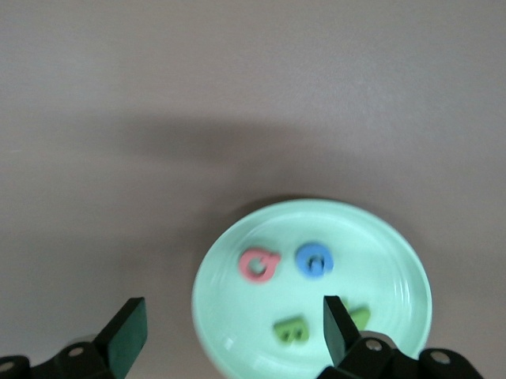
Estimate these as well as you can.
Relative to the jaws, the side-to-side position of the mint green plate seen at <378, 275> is 11.9cm to the right.
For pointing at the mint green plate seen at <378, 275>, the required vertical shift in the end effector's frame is down.
